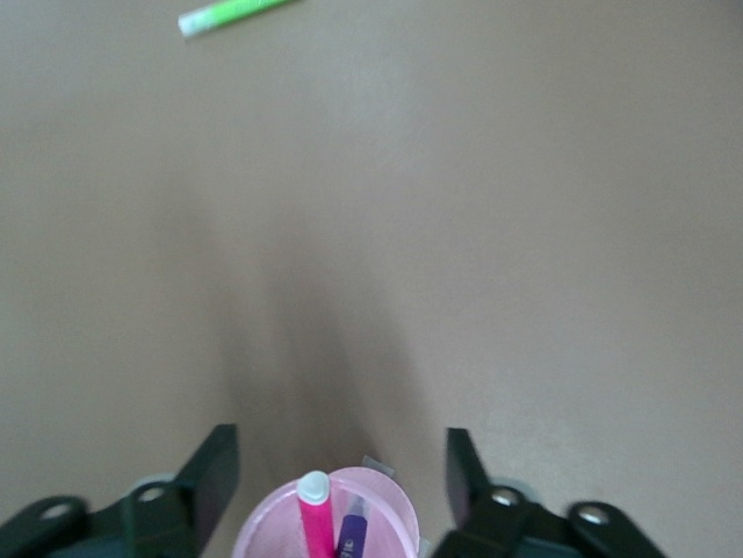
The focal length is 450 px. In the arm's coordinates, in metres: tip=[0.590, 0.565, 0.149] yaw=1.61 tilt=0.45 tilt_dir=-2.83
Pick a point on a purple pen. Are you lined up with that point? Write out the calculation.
Purple pen: at (352, 537)
Where the gripper would land: (386, 436)
Offset right in the picture ≈ -0.006 m
Offset up in the picture ≈ -0.042 m
Picture right, in the arm's axes = (cos(yaw), sin(yaw)) = (cos(1.61), sin(1.61)) = (-0.039, 0.999)
Picture up, in the arm's axes = (-sin(yaw), cos(yaw)) = (-0.999, -0.039)
Move = offset right * picture right + offset up * picture up = -0.006 * (-0.039, 0.999) + (-0.042) * (-0.999, -0.039) = (0.042, -0.004) m
New position = tip + move = (0.590, 0.565) + (0.042, -0.004) = (0.632, 0.561) m
Distance to move = sqrt(0.042^2 + (-0.004)^2) = 0.042 m
Lined up (within 0.02 m)? 0.042 >= 0.02, so no
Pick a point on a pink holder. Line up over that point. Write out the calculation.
Pink holder: at (272, 534)
Where the gripper would land: (386, 436)
Offset right in the picture ≈ -0.046 m
Offset up in the picture ≈ -0.042 m
Picture right, in the arm's axes = (cos(yaw), sin(yaw)) = (cos(1.61), sin(1.61)) = (-0.039, 0.999)
Picture up, in the arm's axes = (-sin(yaw), cos(yaw)) = (-0.999, -0.039)
Move = offset right * picture right + offset up * picture up = -0.046 * (-0.039, 0.999) + (-0.042) * (-0.999, -0.039) = (0.044, -0.044) m
New position = tip + move = (0.590, 0.565) + (0.044, -0.044) = (0.634, 0.521) m
Distance to move = sqrt(0.044^2 + (-0.044)^2) = 0.062 m
Lined up before moving (within 0.02 m)? 0.062 >= 0.02, so no
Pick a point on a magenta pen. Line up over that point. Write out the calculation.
Magenta pen: at (314, 487)
Where the gripper would land: (386, 436)
Offset right in the picture ≈ -0.013 m
Offset up in the picture ≈ -0.016 m
Picture right, in the arm's axes = (cos(yaw), sin(yaw)) = (cos(1.61), sin(1.61)) = (-0.039, 0.999)
Picture up, in the arm's axes = (-sin(yaw), cos(yaw)) = (-0.999, -0.039)
Move = offset right * picture right + offset up * picture up = -0.013 * (-0.039, 0.999) + (-0.016) * (-0.999, -0.039) = (0.016, -0.012) m
New position = tip + move = (0.590, 0.565) + (0.016, -0.012) = (0.606, 0.553) m
Distance to move = sqrt(0.016^2 + (-0.012)^2) = 0.02000 m
Lined up before moving (within 0.02 m)? 0.02000 >= 0.02, so no
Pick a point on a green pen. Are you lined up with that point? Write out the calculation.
Green pen: at (215, 20)
Where the gripper would land: (386, 436)
Offset right in the picture ≈ -0.156 m
Offset up in the picture ≈ 0.382 m
Picture right, in the arm's axes = (cos(yaw), sin(yaw)) = (cos(1.61), sin(1.61)) = (-0.039, 0.999)
Picture up, in the arm's axes = (-sin(yaw), cos(yaw)) = (-0.999, -0.039)
Move = offset right * picture right + offset up * picture up = -0.156 * (-0.039, 0.999) + 0.382 * (-0.999, -0.039) = (-0.376, -0.171) m
New position = tip + move = (0.590, 0.565) + (-0.376, -0.171) = (0.214, 0.394) m
Distance to move = sqrt((-0.376)^2 + (-0.171)^2) = 0.413 m
Lined up (within 0.02 m)? 0.413 >= 0.02, so no
